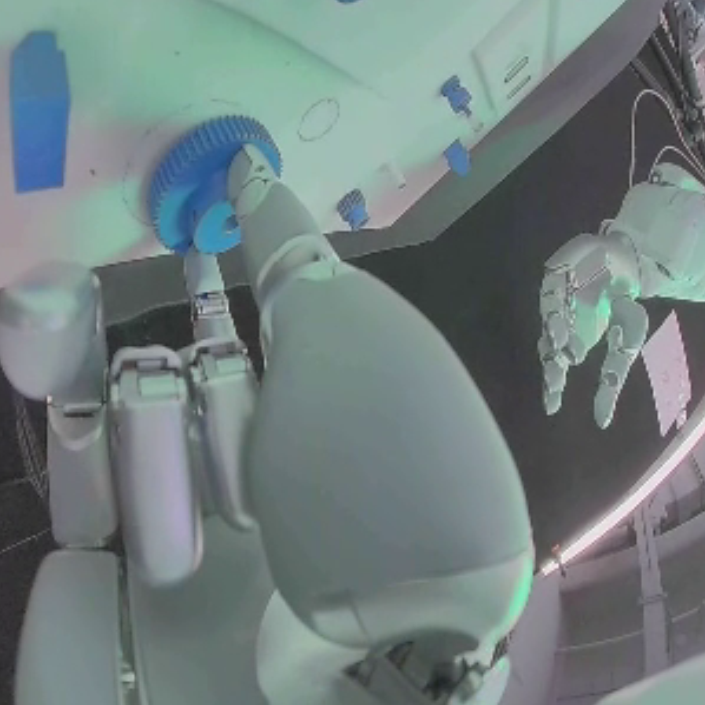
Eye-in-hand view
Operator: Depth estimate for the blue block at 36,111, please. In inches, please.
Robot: 1.2 in.
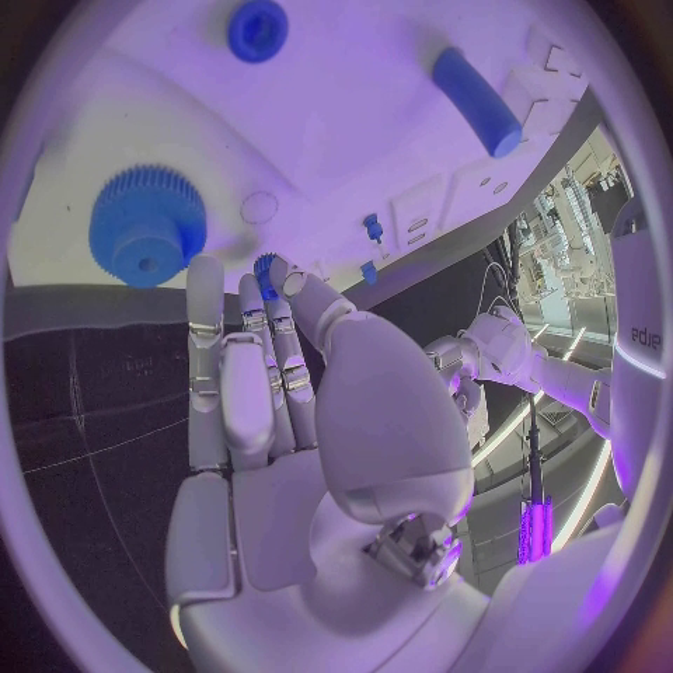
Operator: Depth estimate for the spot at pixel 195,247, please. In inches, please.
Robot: 3.3 in.
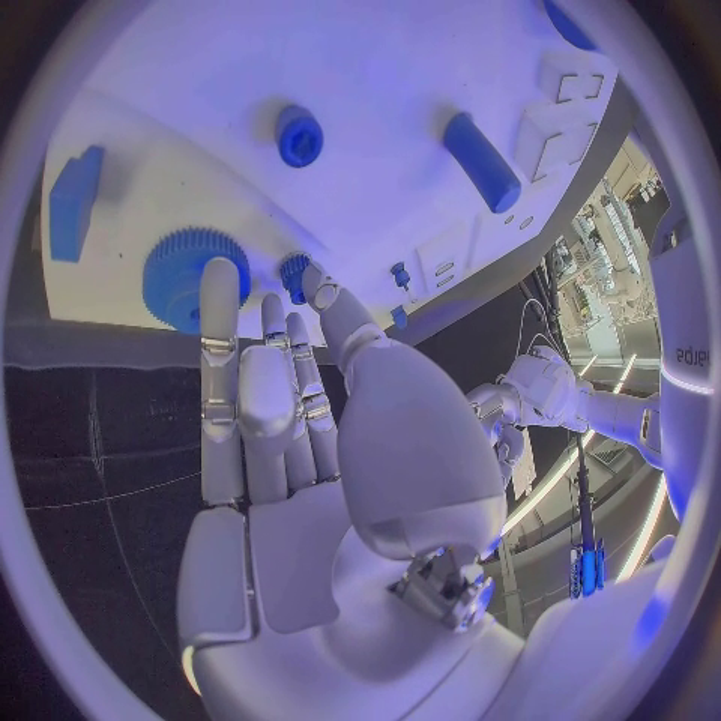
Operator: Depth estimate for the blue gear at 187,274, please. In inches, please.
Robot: 2.9 in.
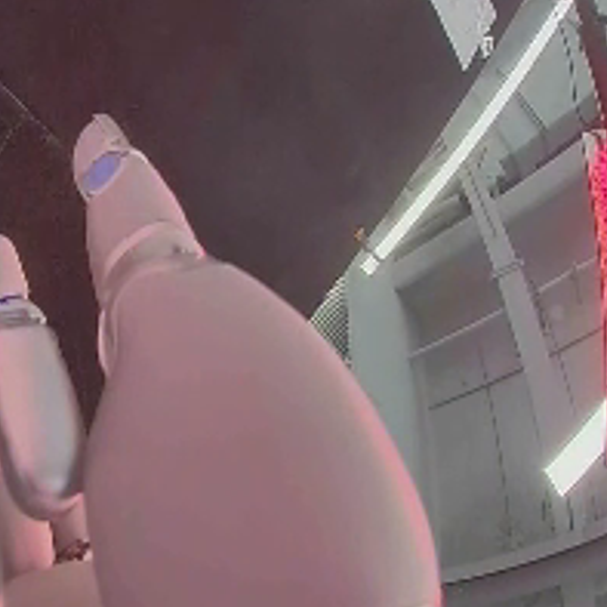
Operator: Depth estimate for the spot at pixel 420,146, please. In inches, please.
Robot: 50.4 in.
